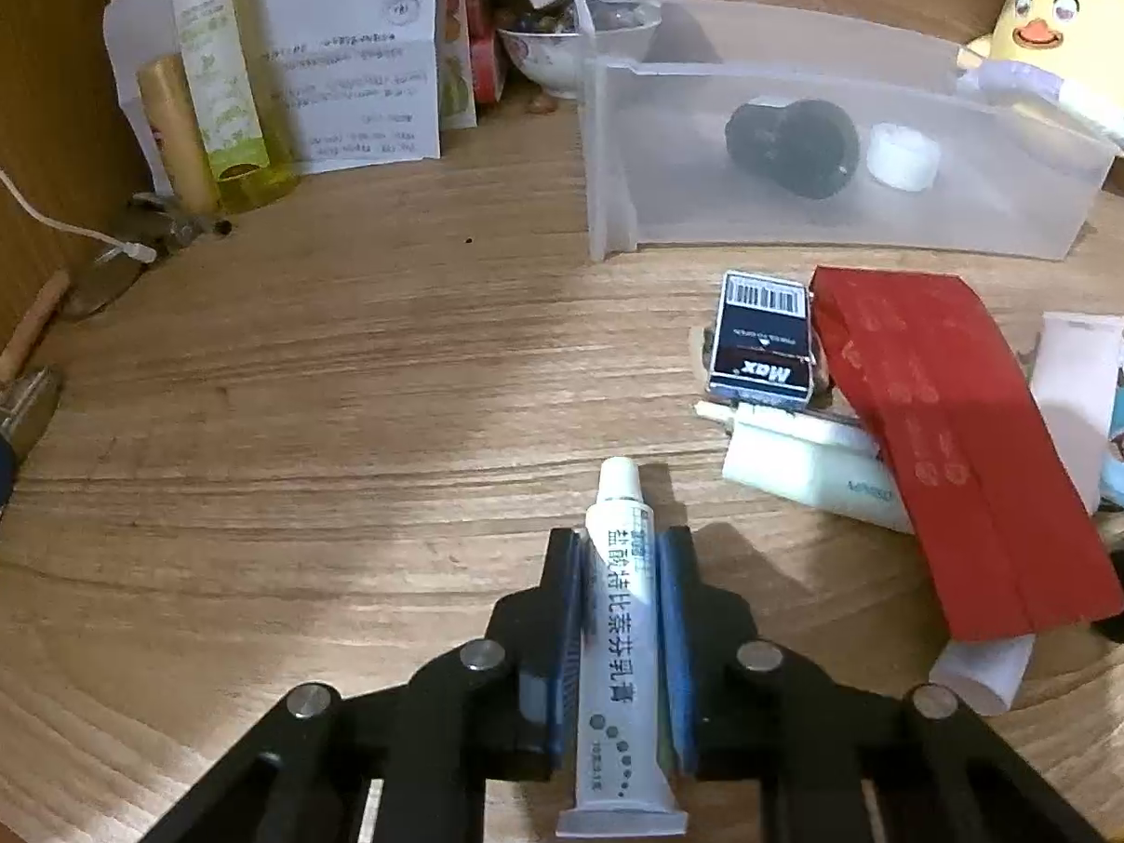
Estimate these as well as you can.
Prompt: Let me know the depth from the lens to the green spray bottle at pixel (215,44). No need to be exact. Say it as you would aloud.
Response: eighteen centimetres

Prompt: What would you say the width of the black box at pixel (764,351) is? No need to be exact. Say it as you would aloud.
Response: three centimetres

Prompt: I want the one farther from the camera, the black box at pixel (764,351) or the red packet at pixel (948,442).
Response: the black box

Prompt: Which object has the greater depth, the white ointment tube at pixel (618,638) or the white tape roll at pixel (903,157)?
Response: the white tape roll

